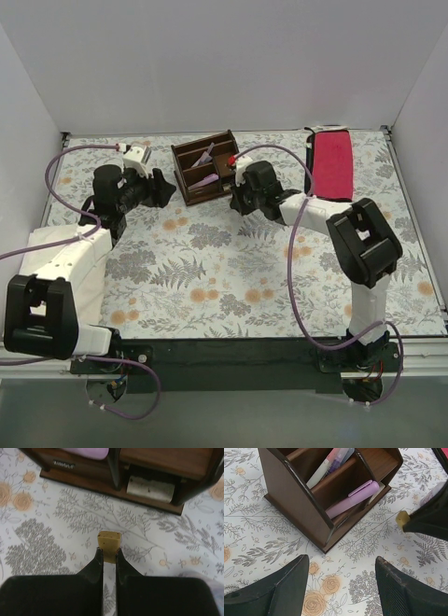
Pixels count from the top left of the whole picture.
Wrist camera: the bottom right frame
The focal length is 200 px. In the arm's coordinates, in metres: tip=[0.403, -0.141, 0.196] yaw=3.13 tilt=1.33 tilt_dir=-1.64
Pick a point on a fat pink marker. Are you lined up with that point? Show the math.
Fat pink marker: pixel (353, 498)
Where the gripper would land if lowered vertically: (317, 594)
Gap right in the image ≈ 0.037 m
Gap up in the image ≈ 0.123 m
Image right, in the arm's axes = (cos(yaw), sin(yaw)) = (cos(3.13), sin(3.13)) = (-1.000, 0.012)
Image up, in the arm's axes = (-sin(yaw), cos(yaw)) = (-0.012, -1.000)
Move = gap right × image right + gap up × image up = 0.037 × (-1.000, 0.012) + 0.123 × (-0.012, -1.000) = (-0.038, -0.123) m
Target = tip + move = (0.403, -0.141) + (-0.038, -0.123) = (0.365, -0.264) m
Length of the move = √((-0.038)² + (-0.123)²) = 0.129 m
Lined up (within 0.02 m)? 0.129 ≥ 0.02, so no
